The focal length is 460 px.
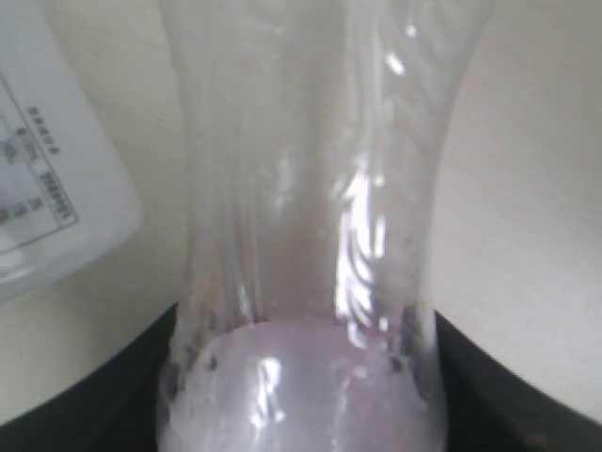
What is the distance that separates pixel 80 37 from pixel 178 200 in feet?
0.157

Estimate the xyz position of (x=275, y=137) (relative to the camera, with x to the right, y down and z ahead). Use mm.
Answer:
(-6, -19, 123)

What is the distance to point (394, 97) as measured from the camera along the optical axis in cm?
12.2

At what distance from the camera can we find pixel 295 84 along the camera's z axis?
0.120 meters

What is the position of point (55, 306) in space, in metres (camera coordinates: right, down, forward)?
(-0.069, 0.028, 0.133)

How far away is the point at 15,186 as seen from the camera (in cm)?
7.4

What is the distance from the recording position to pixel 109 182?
0.088 meters

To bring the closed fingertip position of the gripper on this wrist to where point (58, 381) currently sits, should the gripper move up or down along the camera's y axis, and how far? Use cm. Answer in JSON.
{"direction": "down", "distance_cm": 1.9}

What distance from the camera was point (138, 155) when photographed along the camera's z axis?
0.412ft

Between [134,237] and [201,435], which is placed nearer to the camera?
[201,435]

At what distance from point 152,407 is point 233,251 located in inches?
2.23

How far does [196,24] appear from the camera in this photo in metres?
0.117

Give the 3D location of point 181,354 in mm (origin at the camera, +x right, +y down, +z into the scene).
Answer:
(-23, 28, 89)

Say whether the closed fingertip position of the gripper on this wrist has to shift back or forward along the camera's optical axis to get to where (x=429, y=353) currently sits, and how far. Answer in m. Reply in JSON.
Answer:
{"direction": "back", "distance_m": 0.027}

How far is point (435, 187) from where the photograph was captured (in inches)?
5.02

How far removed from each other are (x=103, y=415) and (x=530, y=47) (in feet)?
0.416

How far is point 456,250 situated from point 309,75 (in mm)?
64

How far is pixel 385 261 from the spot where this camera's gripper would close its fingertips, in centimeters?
3.1

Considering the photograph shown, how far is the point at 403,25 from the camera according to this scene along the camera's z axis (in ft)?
0.390

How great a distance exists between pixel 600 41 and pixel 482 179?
0.046 metres

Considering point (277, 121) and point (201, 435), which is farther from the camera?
point (277, 121)

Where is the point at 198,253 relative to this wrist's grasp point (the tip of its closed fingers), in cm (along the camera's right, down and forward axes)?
(-2.7, -1.9, 0.8)

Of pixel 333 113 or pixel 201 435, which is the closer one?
pixel 201 435

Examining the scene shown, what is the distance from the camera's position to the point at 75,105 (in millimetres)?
88
